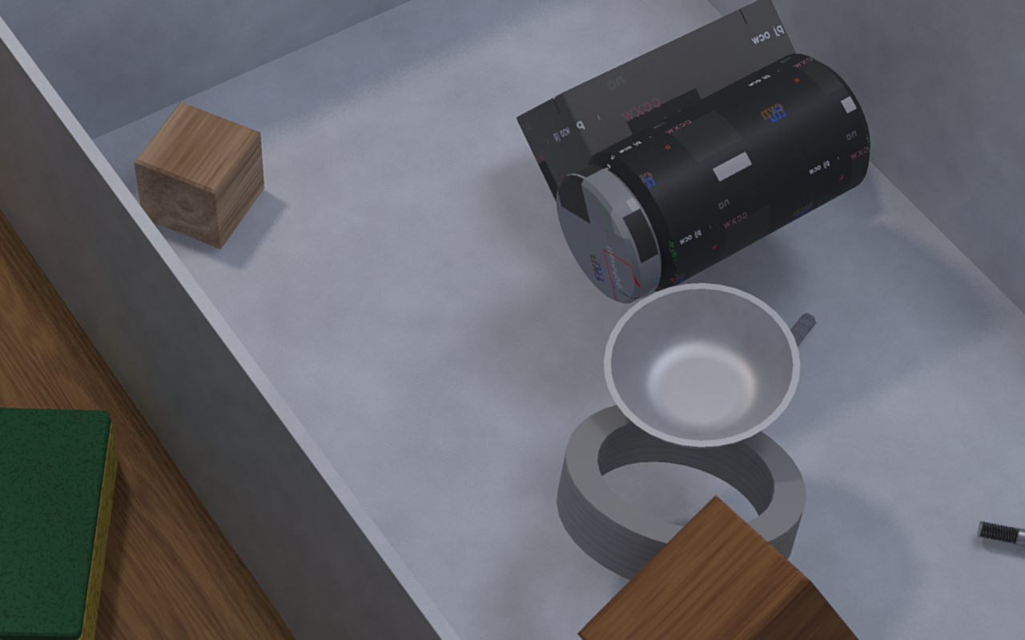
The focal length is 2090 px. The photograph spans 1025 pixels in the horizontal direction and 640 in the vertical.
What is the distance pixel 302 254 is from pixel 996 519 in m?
0.358

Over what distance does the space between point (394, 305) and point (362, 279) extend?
0.88 inches

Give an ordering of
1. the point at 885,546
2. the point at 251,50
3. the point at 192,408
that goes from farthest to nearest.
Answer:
the point at 251,50 > the point at 885,546 > the point at 192,408

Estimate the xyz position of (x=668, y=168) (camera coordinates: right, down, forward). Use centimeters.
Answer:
(6.9, -6.7, 93.0)

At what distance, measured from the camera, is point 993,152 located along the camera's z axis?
1002mm

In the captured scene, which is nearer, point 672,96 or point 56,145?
point 56,145

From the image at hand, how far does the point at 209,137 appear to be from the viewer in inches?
40.30

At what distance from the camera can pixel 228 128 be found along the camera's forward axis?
102.8 centimetres

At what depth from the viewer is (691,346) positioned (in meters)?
0.928

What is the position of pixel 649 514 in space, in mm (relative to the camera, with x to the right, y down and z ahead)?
(63, 89, 957)

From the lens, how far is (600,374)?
1.003m

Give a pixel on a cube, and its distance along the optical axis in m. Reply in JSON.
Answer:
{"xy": [200, 174], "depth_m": 1.009}

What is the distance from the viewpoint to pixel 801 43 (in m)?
1.101

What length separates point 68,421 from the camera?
931 mm

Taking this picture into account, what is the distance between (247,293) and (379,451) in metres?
0.113

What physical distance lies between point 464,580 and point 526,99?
11.62 inches

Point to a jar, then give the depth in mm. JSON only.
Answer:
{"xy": [713, 178], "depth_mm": 933}

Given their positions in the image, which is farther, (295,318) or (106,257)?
(295,318)

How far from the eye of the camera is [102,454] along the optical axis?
92.1 centimetres
